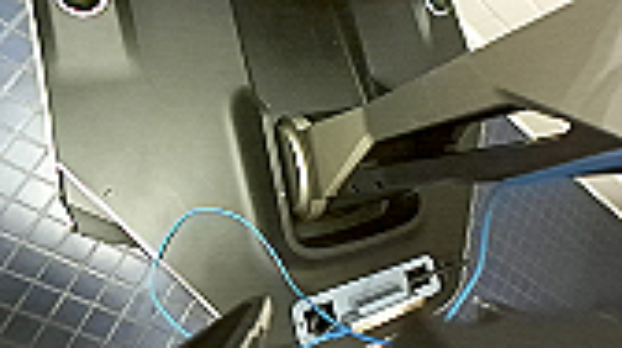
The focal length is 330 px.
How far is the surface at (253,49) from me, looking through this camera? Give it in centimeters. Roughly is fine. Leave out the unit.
49
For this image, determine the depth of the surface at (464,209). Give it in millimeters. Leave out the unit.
512
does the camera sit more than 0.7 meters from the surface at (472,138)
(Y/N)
N
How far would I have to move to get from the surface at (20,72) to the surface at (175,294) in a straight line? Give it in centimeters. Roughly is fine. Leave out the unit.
49
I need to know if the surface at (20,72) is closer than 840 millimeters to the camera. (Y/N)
Y
